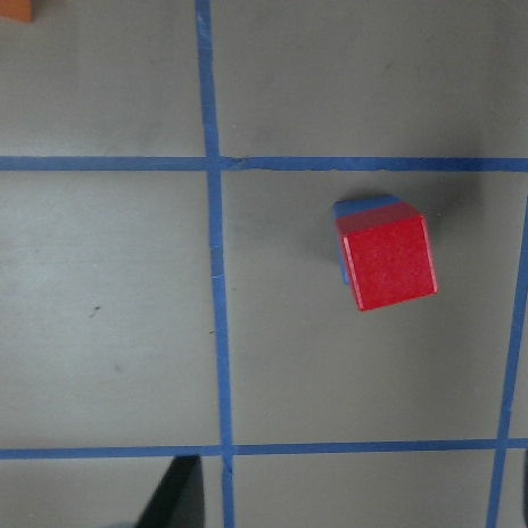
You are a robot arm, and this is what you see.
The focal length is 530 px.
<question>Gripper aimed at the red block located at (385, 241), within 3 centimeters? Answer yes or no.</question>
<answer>no</answer>
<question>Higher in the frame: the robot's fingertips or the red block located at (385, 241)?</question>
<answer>the red block located at (385, 241)</answer>
